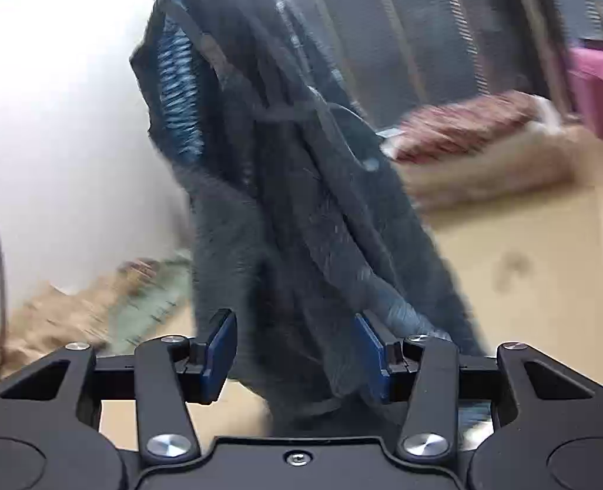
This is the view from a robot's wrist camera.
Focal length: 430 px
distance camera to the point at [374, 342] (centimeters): 11
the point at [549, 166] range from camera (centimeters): 48
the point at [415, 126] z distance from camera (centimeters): 61
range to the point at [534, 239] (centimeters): 39
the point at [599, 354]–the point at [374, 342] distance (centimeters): 22
